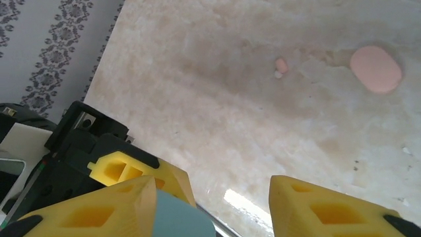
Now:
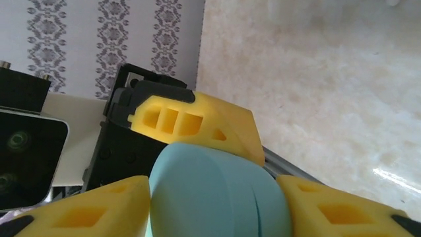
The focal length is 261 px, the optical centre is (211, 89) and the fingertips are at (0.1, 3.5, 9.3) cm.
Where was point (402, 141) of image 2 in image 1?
[264, 176]
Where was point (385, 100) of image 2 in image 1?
[259, 144]
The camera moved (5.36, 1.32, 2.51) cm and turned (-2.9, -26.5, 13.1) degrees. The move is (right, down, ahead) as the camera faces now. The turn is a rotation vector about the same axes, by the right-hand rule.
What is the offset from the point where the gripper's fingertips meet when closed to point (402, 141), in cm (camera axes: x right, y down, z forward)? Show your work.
Same point in image 1: (264, 176)
Lens distortion: small
Without the rotation = (264, 176) rotated by (2.9, 26.5, -13.1) degrees = (435, 148)
Disparity in x = 435 - 402 = 33 px
Pixels from centre = 435 - 211 = 224 px
Depth = (focal length * move right - pixels from centre * move ahead) / disparity = (261 * 5.36 - 224 * 2.51) / 33 = (1398.96 - 562.24) / 33 = 836.72 / 33 = 25.4 cm
Right of the camera: about 18.9 cm
Down from the camera: about 5.1 cm
Offset = (right, down, depth) - fingertips = (18.9, 5.1, 25.4) - (0.1, 3.5, 9.3) = (18.8, 1.6, 16.1) cm
Between the fingers? no
